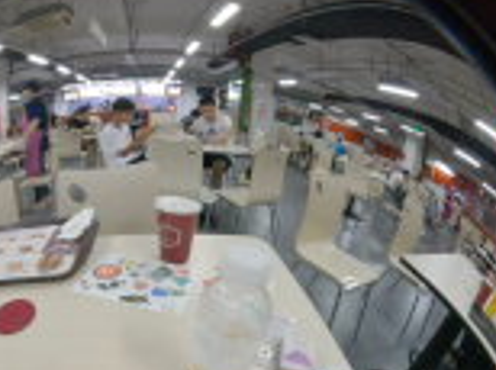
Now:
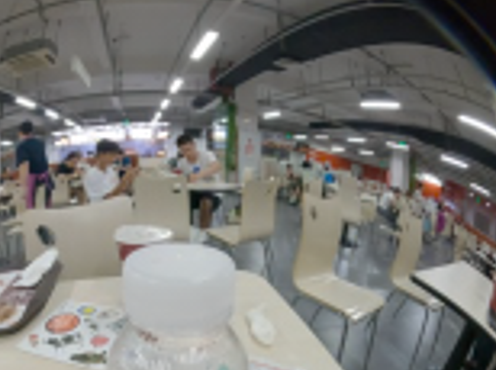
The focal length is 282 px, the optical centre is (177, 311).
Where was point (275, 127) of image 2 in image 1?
[290, 93]
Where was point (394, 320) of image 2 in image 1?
[388, 295]
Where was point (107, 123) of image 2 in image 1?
[119, 78]
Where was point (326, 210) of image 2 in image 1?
[332, 186]
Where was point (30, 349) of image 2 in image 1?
[83, 291]
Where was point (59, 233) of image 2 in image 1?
[90, 192]
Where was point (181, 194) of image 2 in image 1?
[196, 156]
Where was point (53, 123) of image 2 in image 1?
[63, 78]
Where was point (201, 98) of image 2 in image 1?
[217, 60]
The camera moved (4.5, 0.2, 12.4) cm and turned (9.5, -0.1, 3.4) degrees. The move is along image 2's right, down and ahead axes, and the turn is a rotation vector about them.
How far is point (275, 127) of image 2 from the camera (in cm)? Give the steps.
Match in image 1: (290, 93)
Lens distortion: too large to triangulate
Depth ≈ 641.9 cm
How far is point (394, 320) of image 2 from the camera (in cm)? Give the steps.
Match in image 1: (388, 295)
Lens distortion: too large to triangulate
Depth ≈ 184.9 cm
